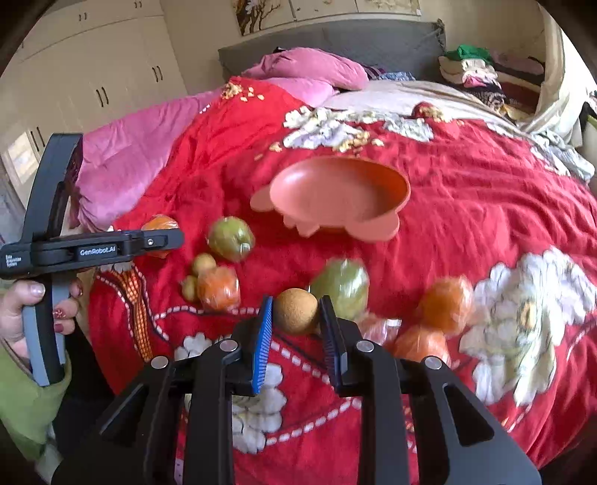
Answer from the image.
> From where the camera stands, is the spot at (137, 329) or the spot at (314, 289) closer?
It looks like the spot at (314, 289) is nearer.
> From where the camera stands, is the spot at (118, 262) or the spot at (243, 212) closer?
It looks like the spot at (118, 262) is nearer.
> From where the camera stands, is the spot at (378, 321) or the spot at (172, 348) closer?
It looks like the spot at (378, 321) is nearer.
> How far does the camera sit from the spot at (254, 417)? A rough figure will do.
The depth is 5 inches.
> Length of the straight line joining the spot at (378, 321) and the spot at (254, 417)? A rough figure will do.
I'd say 4 inches.
